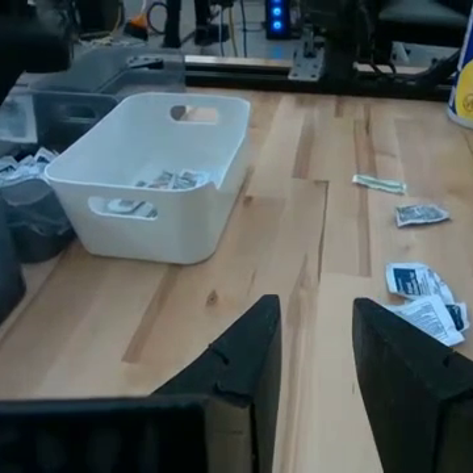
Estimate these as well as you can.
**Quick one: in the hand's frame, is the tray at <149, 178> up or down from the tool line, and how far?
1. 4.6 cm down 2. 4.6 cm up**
1.

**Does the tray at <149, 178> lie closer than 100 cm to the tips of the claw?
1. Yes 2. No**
1.

